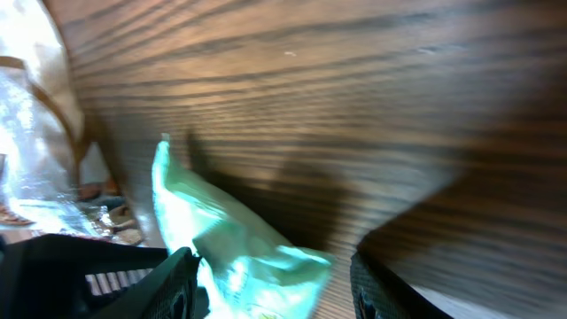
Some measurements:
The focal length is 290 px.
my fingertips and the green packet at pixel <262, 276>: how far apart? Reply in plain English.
The straight-line distance between the gripper tips and the green packet at pixel <262, 276> is 0.007 meters.
